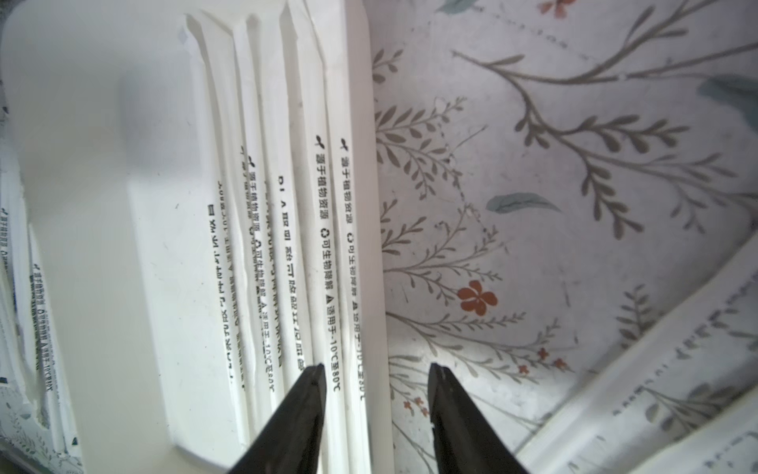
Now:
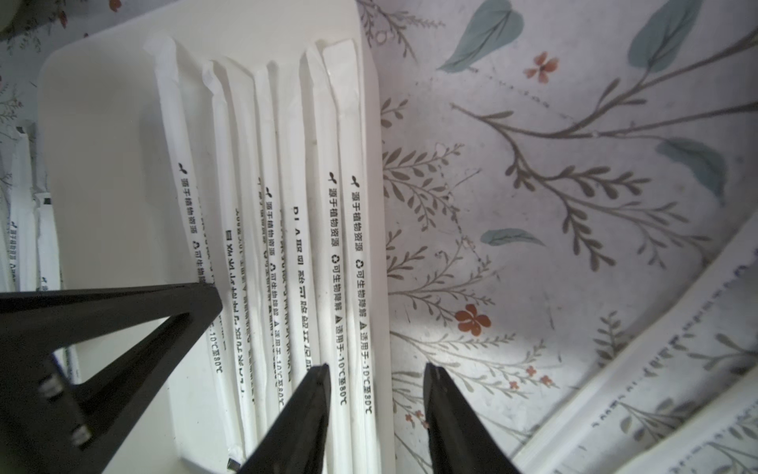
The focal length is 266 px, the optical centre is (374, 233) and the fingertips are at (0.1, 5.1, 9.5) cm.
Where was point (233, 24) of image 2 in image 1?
out of view
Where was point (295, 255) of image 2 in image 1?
[282, 230]
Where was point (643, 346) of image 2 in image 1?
[675, 324]
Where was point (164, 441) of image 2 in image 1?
[157, 429]
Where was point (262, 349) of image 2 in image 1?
[250, 333]
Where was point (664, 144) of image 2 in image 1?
[707, 83]
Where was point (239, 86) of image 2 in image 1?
[217, 44]
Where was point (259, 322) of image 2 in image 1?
[246, 305]
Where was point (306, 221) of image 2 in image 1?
[293, 193]
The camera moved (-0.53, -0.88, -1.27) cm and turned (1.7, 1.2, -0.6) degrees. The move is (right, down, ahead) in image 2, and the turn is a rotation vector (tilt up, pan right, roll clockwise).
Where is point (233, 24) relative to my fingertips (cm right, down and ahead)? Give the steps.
In image 1: out of view, so can't triangulate
Estimated depth: about 11.9 cm
Right of the camera: about -6.3 cm
Down from the camera: about -8.7 cm
From the fingertips = (right, down, depth) - fingertips = (-6.3, -8.7, 11.9) - (0.1, 5.1, 9.5) = (-6.4, -13.8, 2.4) cm
Between the fingers? no
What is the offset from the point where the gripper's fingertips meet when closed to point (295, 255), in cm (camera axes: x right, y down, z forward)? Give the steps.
In image 1: (282, 230)
Lens distortion: small
With the camera's turn undone = (282, 230) rotated by (-1.7, -1.2, 0.6) degrees = (276, 237)
Shift in x = 276 - 295 = -19 px
Pixels from centre = 276 - 374 = -98 px
Depth = (focal length * move right - pixels from centre * move ahead) / shift = (266 * (-0.53) - (-98) * (-1.27)) / (-19) = (-140.98 - 124.46) / (-19) = -265.44 / (-19) = 14.0 cm
Right of the camera = (x - centre x) * depth / focal length = (295 - 374) * 14.0 / 266 = -4.2 cm
Down from the camera = (y - centre y) * depth / focal length = (255 - 233) * 14.0 / 266 = 1.2 cm
From the fingertips = (right, down, depth) - fingertips = (-4.2, 1.2, 14.0) - (0.1, 5.1, 9.5) = (-4.3, -3.9, 4.5) cm
Between the fingers? no
